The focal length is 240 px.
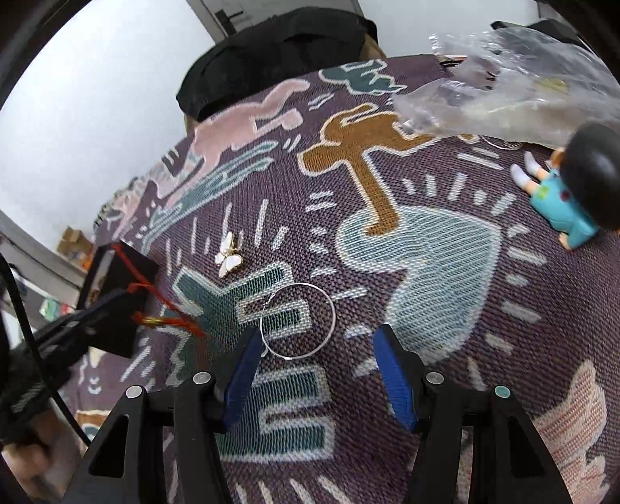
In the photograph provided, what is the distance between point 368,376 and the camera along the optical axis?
11.8 cm

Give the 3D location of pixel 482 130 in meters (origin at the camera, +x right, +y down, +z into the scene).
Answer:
(0.120, -0.089, 0.126)

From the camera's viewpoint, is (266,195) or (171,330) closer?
(171,330)

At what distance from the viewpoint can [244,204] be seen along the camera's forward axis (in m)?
0.237

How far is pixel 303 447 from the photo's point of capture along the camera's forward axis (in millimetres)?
104

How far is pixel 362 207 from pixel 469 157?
10.9 centimetres

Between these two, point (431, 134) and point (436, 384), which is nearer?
point (436, 384)

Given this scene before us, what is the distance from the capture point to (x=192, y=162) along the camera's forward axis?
1.176 feet

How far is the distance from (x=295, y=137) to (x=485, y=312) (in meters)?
0.259

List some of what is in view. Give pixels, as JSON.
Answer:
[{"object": "clear plastic bag", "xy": [510, 86]}, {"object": "silver hoop ring", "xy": [298, 322]}]

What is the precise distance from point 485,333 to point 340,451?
10.3 centimetres

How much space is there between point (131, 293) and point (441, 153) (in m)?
0.262

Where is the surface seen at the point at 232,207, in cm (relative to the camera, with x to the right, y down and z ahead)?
(-8.0, -4.6, 24.2)

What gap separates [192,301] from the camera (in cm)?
19.7

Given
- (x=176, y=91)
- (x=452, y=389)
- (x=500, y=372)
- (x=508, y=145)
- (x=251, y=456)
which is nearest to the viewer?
(x=452, y=389)

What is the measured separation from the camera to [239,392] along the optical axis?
0.247 ft

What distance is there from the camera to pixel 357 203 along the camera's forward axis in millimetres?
182

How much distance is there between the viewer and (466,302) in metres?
0.116
